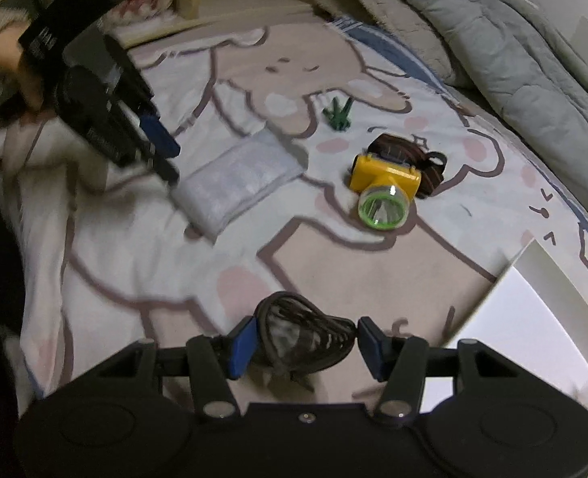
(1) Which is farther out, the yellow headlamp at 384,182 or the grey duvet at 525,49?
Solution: The grey duvet.
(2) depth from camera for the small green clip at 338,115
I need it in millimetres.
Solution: 396 mm.
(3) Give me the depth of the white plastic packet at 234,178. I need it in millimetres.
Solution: 302 mm.
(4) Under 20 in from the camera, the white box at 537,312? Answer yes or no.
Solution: Yes.
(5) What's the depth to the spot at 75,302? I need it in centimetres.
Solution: 20.8 cm.
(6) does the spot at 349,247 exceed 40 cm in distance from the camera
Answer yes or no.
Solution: No.
